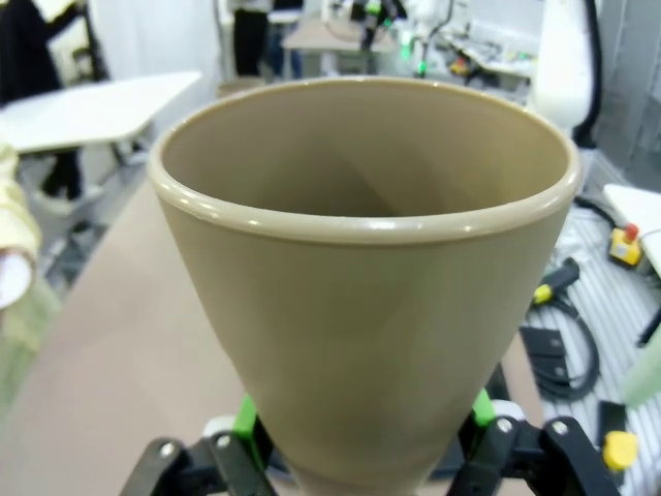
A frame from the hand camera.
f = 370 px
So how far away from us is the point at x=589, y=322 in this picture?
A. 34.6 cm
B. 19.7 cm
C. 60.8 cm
C. 60.8 cm
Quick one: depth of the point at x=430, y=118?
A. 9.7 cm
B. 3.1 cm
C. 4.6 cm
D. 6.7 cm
A. 9.7 cm
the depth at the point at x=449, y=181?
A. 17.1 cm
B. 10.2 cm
B. 10.2 cm
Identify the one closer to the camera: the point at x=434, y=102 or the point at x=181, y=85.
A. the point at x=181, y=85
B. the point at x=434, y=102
B. the point at x=434, y=102
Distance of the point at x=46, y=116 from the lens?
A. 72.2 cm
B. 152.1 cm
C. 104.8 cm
C. 104.8 cm
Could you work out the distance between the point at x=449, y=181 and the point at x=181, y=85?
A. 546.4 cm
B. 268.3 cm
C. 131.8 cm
C. 131.8 cm
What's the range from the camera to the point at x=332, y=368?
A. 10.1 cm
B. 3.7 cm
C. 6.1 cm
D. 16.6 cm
C. 6.1 cm
